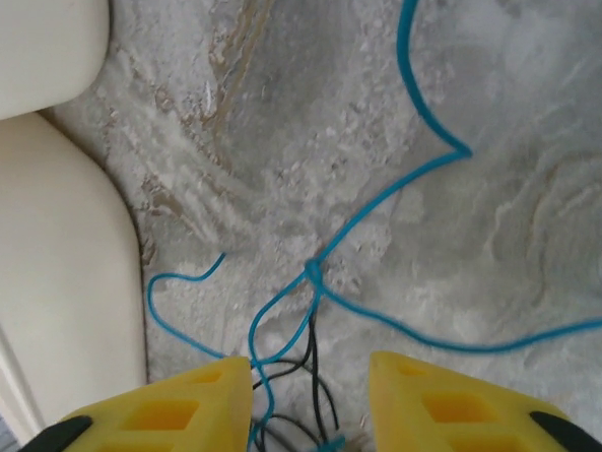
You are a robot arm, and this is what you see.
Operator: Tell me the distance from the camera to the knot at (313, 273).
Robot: The range from the camera to the knot at (313, 273) is 13.9 centimetres.
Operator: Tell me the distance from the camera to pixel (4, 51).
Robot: The range from the camera to pixel (4, 51) is 12.2 centimetres.
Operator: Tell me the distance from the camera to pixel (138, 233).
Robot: The range from the camera to pixel (138, 233) is 21.6 centimetres.
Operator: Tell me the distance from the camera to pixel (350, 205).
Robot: The range from the camera to pixel (350, 205) is 11.7 centimetres.
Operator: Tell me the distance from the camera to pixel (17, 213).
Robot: The range from the camera to pixel (17, 213) is 16.5 centimetres.
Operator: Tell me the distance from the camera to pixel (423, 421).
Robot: The range from the camera to pixel (423, 421) is 6.2 centimetres.
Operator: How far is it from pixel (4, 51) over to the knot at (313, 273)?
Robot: The real-world distance between pixel (4, 51) and the knot at (313, 273) is approximately 12.0 centimetres.
